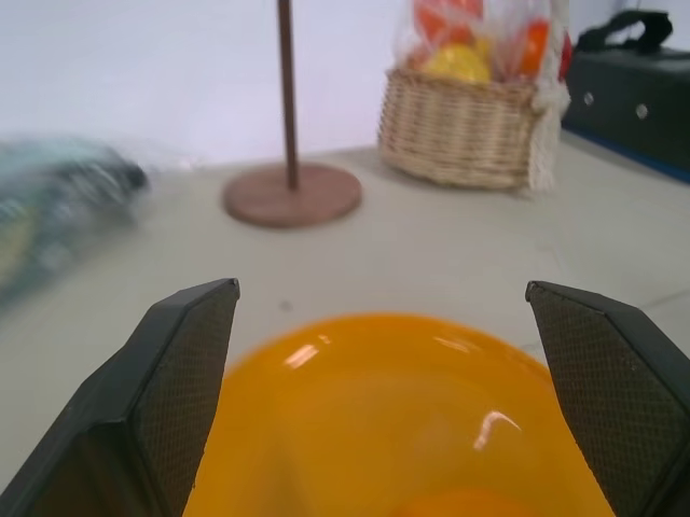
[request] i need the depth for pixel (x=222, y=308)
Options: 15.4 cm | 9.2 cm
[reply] 9.2 cm
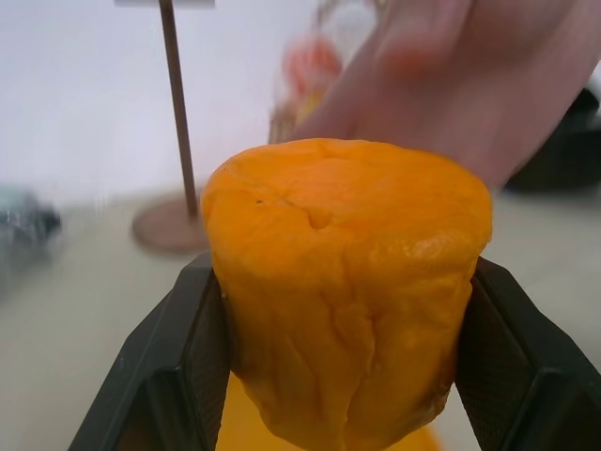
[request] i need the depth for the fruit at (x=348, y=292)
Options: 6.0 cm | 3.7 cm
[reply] 6.0 cm
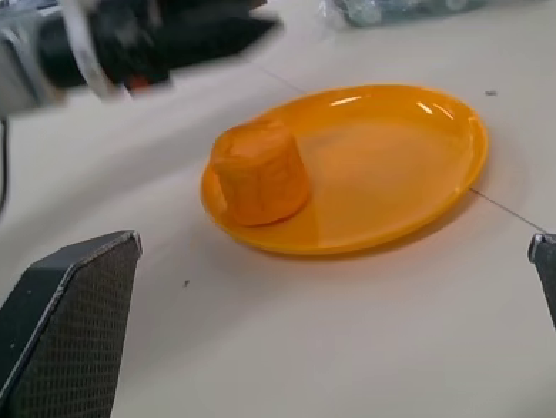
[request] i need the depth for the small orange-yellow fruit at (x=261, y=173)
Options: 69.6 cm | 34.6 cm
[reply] 34.6 cm
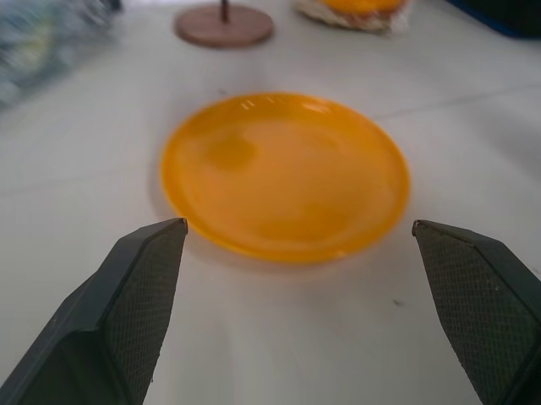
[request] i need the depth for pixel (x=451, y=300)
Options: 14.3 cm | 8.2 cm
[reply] 8.2 cm
